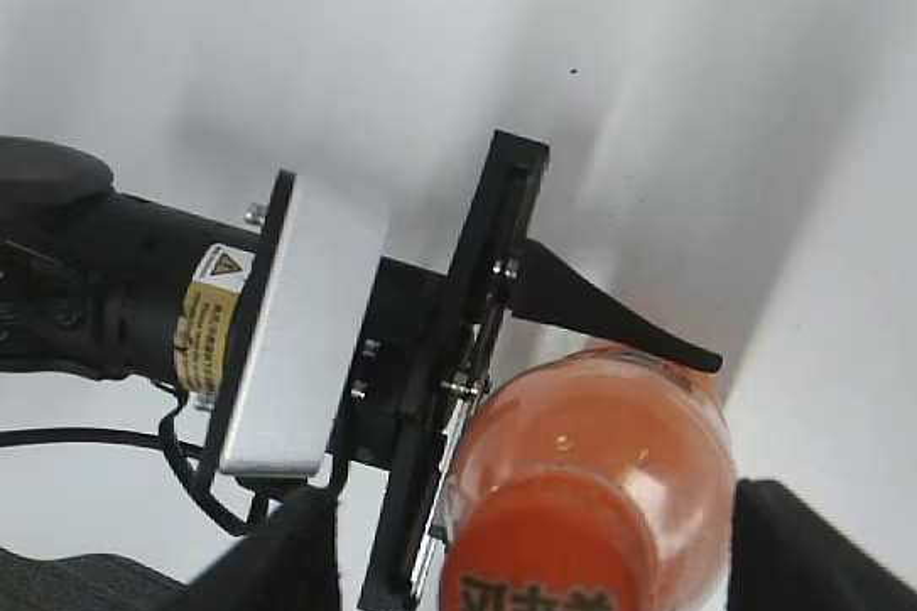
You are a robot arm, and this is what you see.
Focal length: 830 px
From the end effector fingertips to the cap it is 11 mm.
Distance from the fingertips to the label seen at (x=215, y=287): 164 mm.
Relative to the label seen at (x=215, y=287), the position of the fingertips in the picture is lower.
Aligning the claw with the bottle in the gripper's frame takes 8 mm to the right and 9 mm up.
